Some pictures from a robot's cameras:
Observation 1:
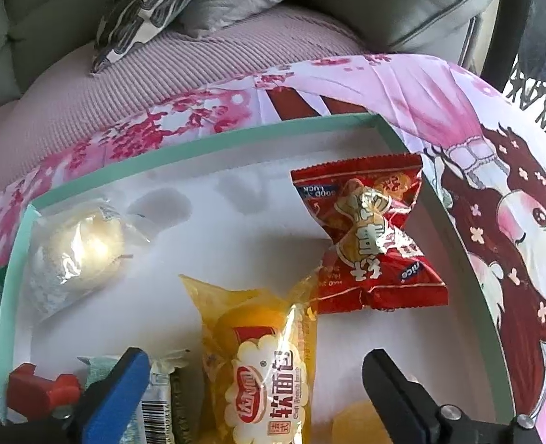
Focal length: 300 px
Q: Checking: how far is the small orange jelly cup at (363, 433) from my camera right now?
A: 0.093 m.
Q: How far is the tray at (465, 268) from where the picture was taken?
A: 0.134 m.
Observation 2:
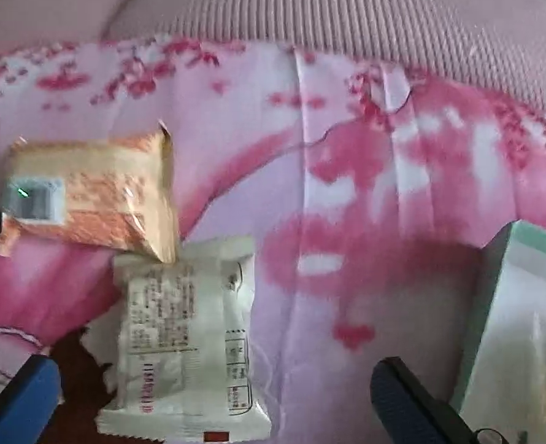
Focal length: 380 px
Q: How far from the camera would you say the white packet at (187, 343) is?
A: 0.131 m.
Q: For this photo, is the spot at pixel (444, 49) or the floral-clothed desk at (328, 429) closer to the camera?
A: The floral-clothed desk at (328, 429).
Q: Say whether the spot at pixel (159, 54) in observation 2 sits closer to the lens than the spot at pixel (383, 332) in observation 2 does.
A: No.
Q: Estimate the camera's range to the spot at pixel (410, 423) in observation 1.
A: 0.061 m.
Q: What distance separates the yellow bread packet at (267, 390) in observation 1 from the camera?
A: 0.086 m.
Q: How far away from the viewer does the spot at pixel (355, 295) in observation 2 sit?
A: 0.156 m.
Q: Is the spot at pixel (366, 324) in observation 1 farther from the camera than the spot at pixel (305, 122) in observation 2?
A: No.
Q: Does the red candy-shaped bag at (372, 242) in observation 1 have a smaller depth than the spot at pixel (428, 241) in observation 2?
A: Yes.
